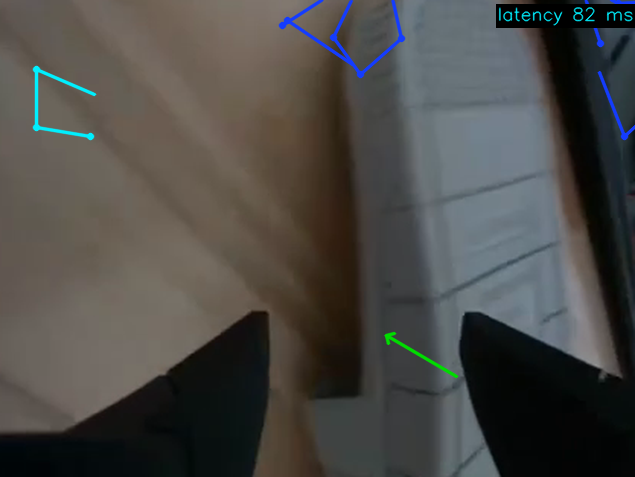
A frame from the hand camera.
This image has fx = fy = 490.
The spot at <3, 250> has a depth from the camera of 11.4 centimeters.
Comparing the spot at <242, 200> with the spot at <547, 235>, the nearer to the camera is the spot at <242, 200>.
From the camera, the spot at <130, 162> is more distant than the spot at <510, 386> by 4.6 centimeters.
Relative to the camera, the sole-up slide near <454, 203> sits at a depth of 14.6 centimeters.
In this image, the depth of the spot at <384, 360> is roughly 14.5 centimeters.
